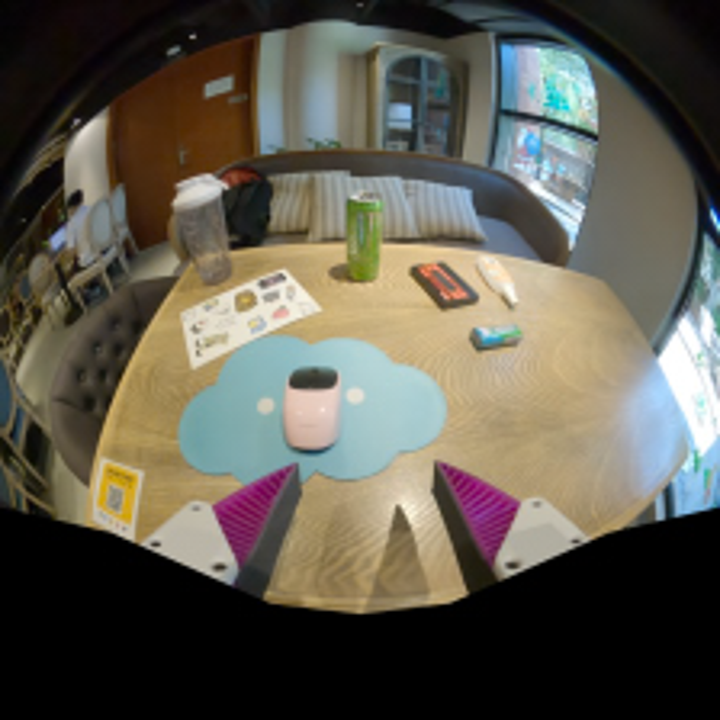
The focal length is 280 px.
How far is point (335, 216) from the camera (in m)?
1.037
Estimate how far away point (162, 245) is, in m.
2.466
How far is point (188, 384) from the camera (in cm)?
32.6
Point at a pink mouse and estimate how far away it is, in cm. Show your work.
Position in the image: (310, 409)
Opposite edges: (284, 408), (339, 408)
Size in the image = 339 - 284 = 55 px
Physical size ≈ 5.6 cm
Distance from the camera = focal length · physical size / size in the image = 280 · 5.6 / 55 = 28.5 cm
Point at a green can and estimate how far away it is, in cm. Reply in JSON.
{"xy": [364, 207], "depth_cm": 37.6}
